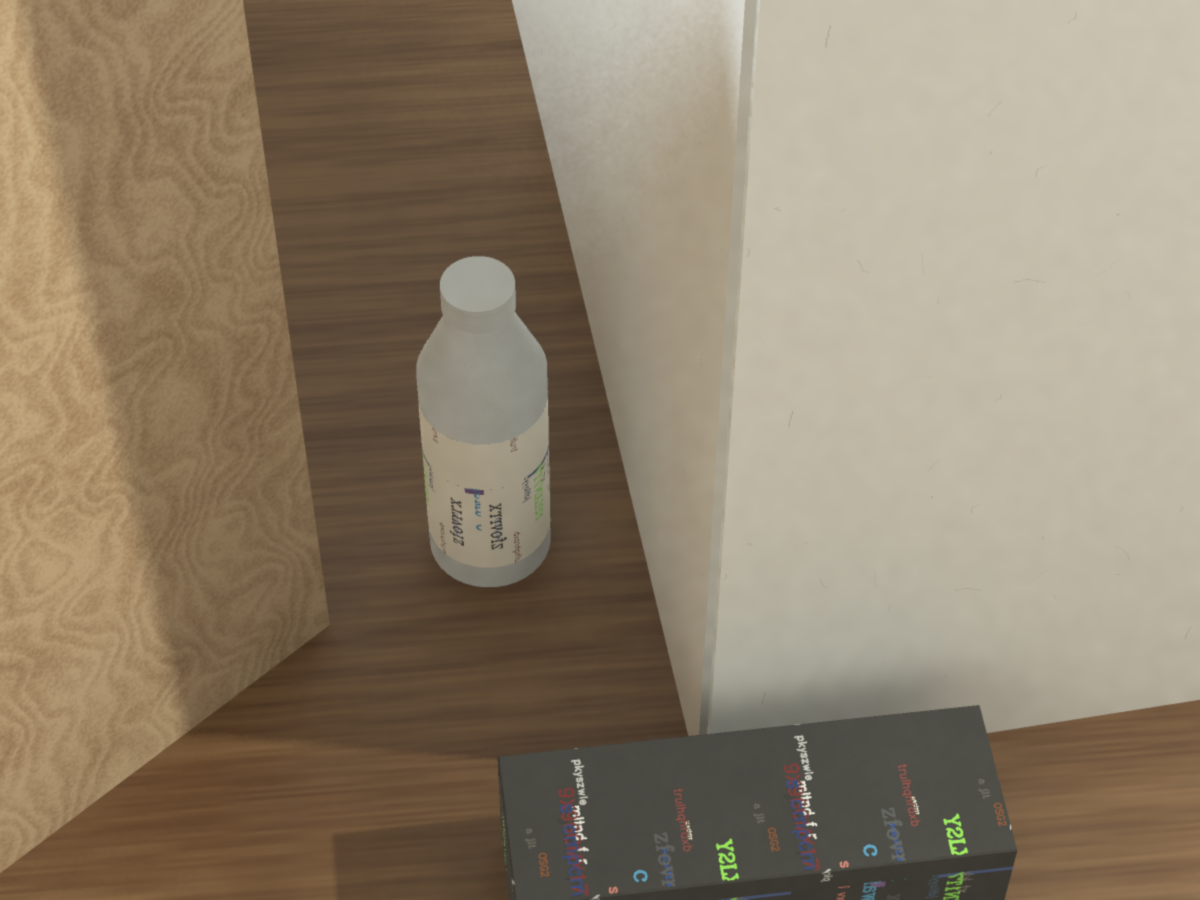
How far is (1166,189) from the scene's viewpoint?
0.842 m

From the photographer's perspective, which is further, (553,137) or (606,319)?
(553,137)

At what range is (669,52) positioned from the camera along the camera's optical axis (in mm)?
894

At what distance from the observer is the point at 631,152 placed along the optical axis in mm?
1019

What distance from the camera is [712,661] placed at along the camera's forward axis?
101.9 centimetres

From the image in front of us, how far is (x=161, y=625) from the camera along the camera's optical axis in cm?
103.1

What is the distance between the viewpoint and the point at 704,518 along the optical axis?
37.96 inches

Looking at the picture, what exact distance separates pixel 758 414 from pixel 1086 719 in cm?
28.6

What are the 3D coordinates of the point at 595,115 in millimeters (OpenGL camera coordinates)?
(-2, 144, -1110)

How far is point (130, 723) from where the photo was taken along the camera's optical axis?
3.469 feet

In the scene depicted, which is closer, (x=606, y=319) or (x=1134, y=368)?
(x=1134, y=368)

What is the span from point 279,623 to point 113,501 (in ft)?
0.513

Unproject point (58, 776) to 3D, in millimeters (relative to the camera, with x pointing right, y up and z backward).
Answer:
(-219, -132, -1041)

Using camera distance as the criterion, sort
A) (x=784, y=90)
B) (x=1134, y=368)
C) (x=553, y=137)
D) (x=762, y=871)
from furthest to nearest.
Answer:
(x=553, y=137)
(x=762, y=871)
(x=1134, y=368)
(x=784, y=90)

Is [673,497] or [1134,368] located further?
[673,497]

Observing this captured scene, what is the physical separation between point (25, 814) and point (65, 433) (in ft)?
0.669

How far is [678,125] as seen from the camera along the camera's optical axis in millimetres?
897

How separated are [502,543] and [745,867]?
0.682ft

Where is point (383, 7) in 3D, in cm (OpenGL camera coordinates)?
(-11.6, 23.7, -137.8)

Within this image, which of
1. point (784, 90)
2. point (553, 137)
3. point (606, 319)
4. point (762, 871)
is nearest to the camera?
point (784, 90)

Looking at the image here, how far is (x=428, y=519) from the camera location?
44.84 inches

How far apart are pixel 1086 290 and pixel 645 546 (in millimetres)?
324

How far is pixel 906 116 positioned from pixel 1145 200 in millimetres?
101
